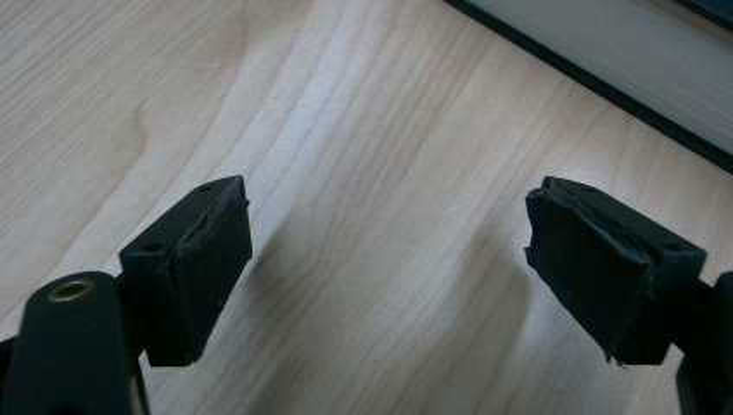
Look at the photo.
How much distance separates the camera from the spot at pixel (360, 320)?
Looks like 102 mm.
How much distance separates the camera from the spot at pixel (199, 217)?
Looks like 74 mm.
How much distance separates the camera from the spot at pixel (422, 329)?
Looks like 101 mm.
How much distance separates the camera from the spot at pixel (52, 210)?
Looks like 110 mm.
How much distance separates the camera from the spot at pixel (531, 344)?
Looks like 100 mm.
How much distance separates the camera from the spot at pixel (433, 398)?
Looks like 96 mm.
